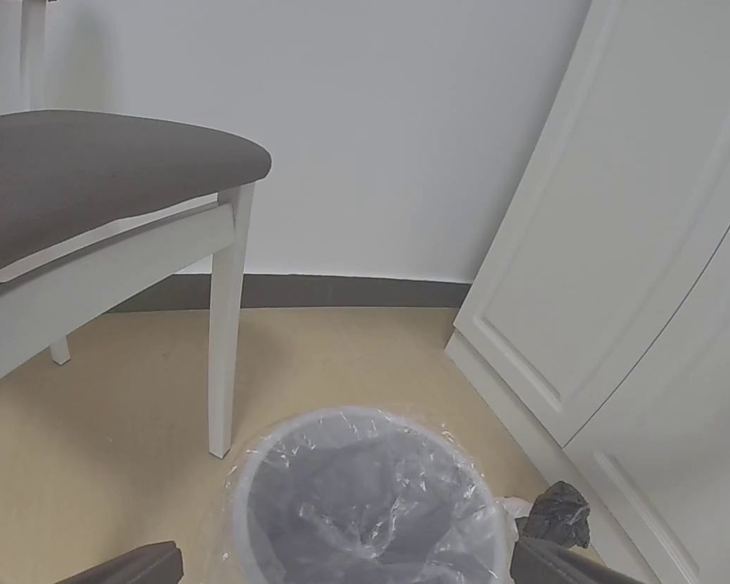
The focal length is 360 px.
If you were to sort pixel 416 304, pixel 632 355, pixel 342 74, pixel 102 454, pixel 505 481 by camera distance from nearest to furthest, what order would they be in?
pixel 102 454, pixel 632 355, pixel 505 481, pixel 342 74, pixel 416 304

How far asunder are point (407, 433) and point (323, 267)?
2.027ft

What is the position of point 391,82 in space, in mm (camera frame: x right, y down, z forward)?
(58, -440, 726)

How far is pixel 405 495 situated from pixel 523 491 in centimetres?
40.6

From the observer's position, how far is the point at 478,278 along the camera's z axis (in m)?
0.833

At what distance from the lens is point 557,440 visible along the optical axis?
2.019ft

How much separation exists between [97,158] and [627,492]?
78.7 centimetres

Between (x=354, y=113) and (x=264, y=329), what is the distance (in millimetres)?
504

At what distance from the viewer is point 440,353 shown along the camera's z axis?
930 millimetres

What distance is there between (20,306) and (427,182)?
873mm

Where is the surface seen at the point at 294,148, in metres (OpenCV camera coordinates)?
(-0.138, -0.293, 0.720)

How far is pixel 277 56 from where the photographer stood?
612 millimetres

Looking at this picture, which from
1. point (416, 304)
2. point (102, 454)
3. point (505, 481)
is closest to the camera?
point (102, 454)

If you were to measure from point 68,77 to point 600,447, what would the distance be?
1111 millimetres

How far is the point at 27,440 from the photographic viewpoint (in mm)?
385

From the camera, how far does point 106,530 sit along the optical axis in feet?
1.081

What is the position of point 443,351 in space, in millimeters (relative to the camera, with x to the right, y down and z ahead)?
(209, 153, 941)

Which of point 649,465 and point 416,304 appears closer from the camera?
point 649,465

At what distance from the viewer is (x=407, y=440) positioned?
338 millimetres

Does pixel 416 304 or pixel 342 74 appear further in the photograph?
pixel 416 304

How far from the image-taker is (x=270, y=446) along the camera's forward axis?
27.1cm

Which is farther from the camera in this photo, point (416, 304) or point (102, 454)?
point (416, 304)

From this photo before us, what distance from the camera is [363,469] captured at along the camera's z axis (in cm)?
35.3
